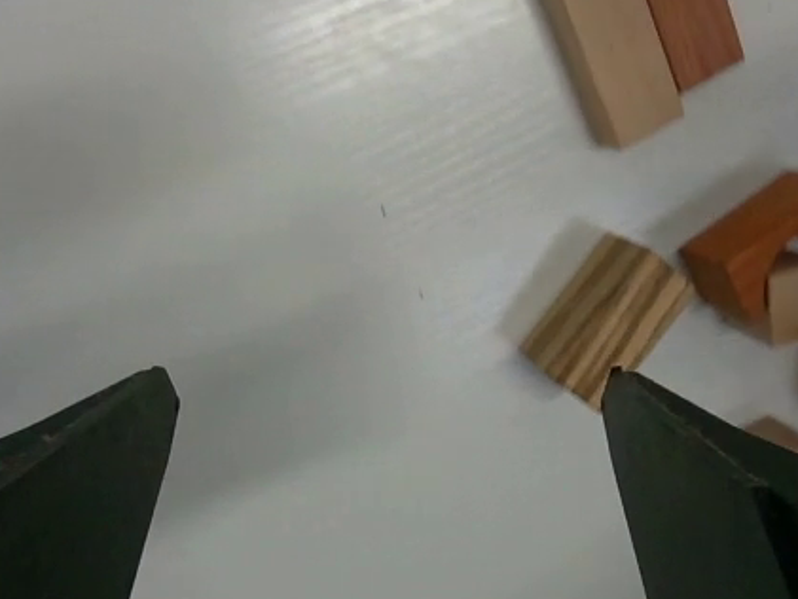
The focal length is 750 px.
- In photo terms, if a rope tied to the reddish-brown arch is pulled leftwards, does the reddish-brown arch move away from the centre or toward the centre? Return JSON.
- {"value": "toward the centre"}
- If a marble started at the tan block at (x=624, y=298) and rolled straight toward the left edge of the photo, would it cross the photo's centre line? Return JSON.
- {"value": "yes"}
